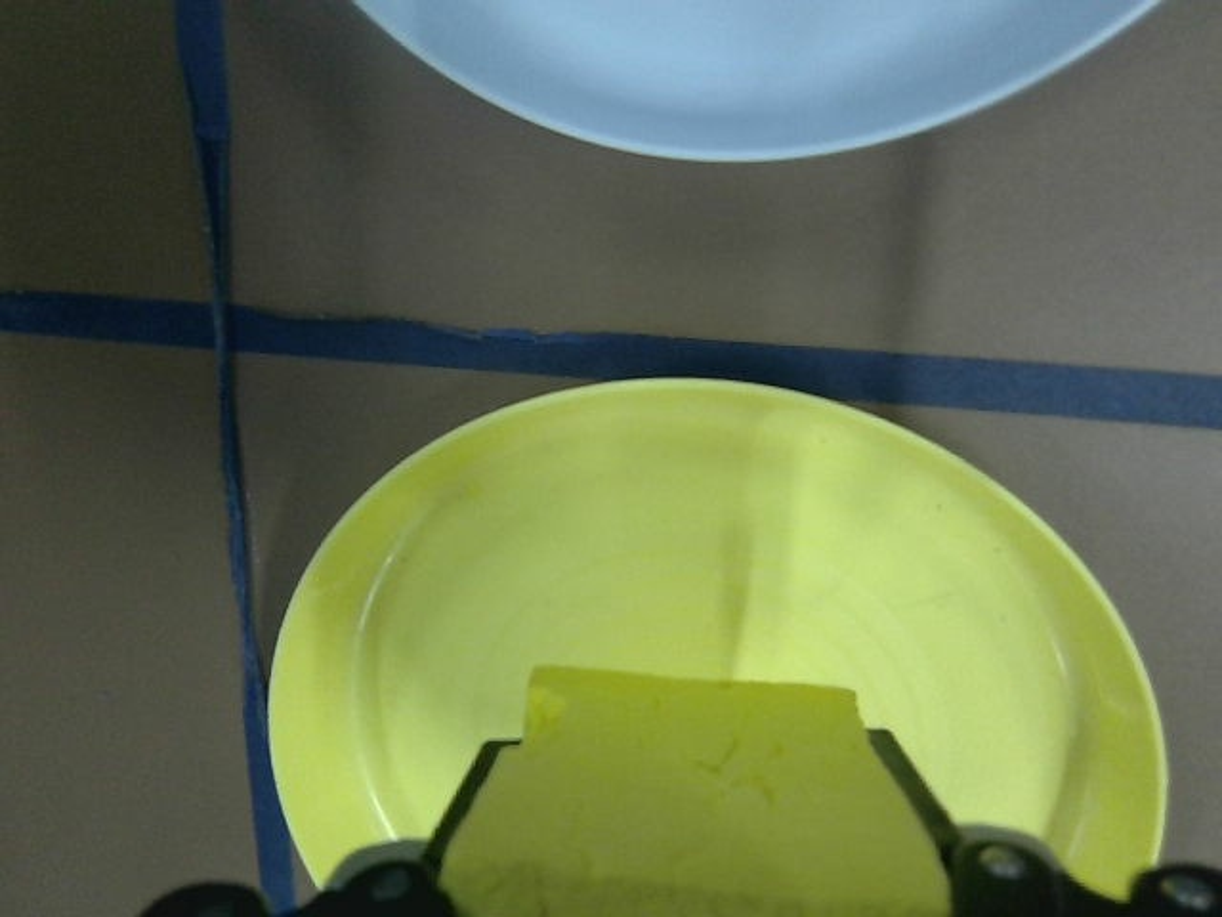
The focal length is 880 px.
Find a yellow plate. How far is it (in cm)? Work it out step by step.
Position in the image: (669, 526)
Edges: (286, 626), (1130, 640)
Apparent span = √((1130 − 286)² + (640 − 626)²) = 844 px
Actual span ≈ 18.7 cm
Depth = focal length × actual span ÷ apparent span = 880 × 18.7 ÷ 844 = 19.5 cm
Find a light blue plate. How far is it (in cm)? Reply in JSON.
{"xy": [663, 77], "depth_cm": 16.6}
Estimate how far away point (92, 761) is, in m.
0.25
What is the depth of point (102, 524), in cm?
22.1
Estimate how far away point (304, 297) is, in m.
0.19
